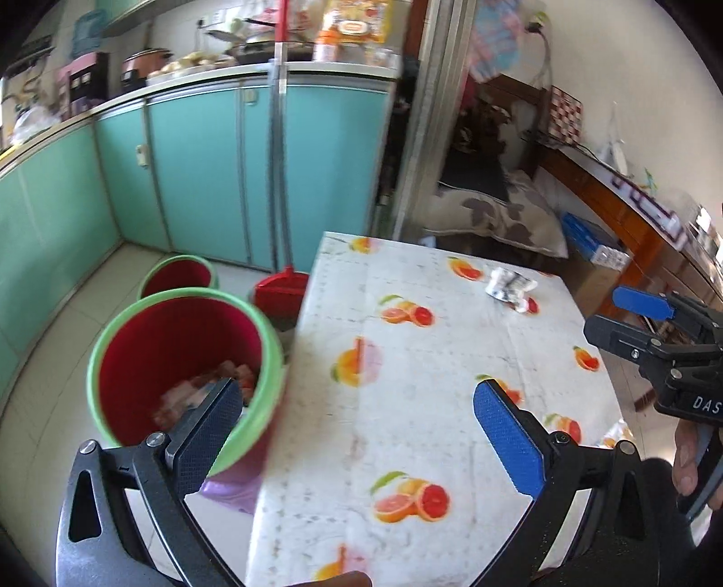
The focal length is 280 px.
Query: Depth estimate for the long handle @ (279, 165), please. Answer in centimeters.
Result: 58.2 centimeters
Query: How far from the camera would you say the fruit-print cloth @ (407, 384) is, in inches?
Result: 12.0 inches
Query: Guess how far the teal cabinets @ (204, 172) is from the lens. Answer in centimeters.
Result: 75.5 centimeters
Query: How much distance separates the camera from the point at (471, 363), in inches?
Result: 13.1 inches
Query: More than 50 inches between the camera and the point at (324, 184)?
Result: no
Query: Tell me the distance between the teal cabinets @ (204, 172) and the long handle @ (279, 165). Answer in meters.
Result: 0.386 meters
